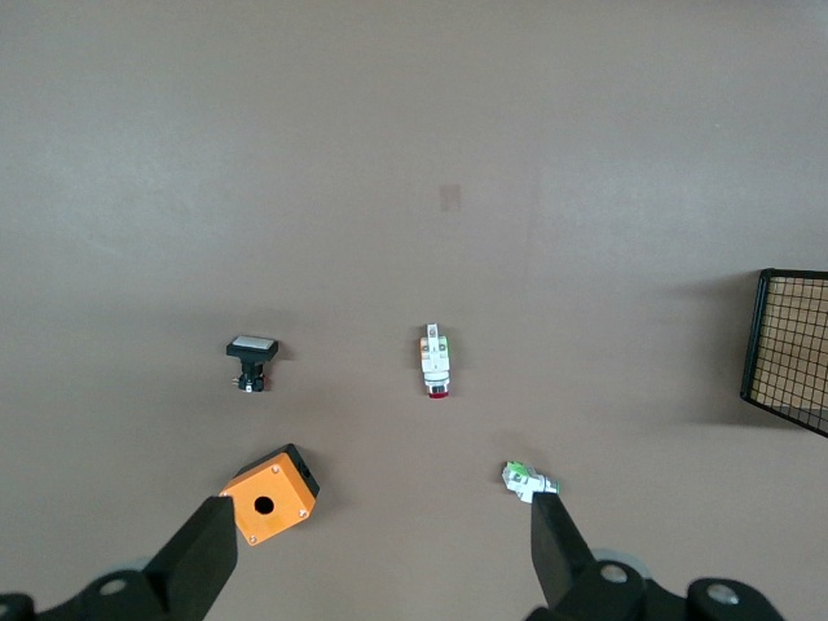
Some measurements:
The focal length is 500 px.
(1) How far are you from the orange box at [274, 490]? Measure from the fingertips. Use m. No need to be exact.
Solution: 0.43
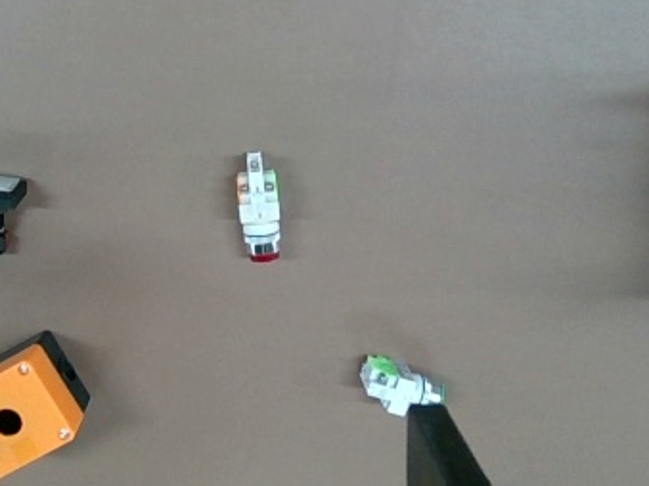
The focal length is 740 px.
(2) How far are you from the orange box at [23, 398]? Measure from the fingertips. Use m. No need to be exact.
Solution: 0.43
